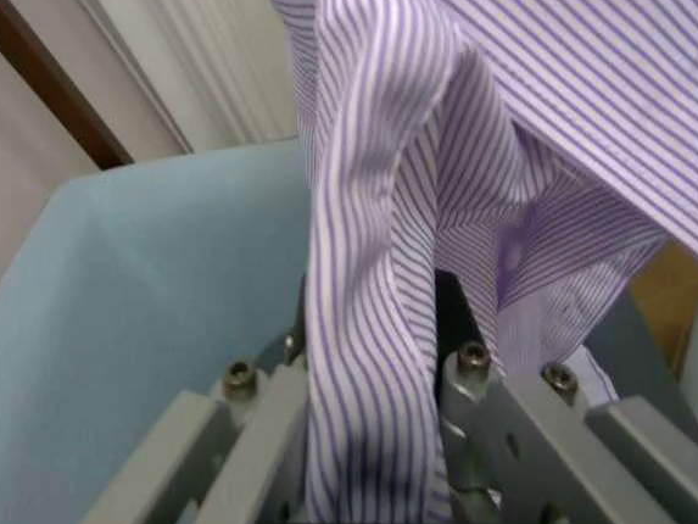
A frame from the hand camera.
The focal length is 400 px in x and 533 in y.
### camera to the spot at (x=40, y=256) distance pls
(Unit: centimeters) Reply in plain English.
The spot at (x=40, y=256) has a depth from the camera of 47.5 cm.

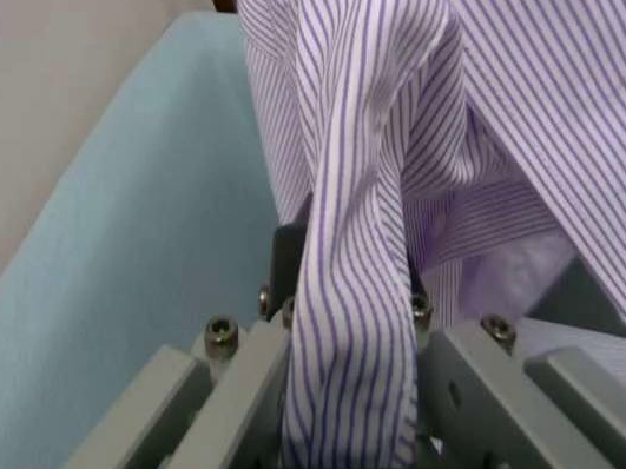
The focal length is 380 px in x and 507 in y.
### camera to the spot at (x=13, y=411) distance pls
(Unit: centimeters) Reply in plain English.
The spot at (x=13, y=411) has a depth from the camera of 33.2 cm.

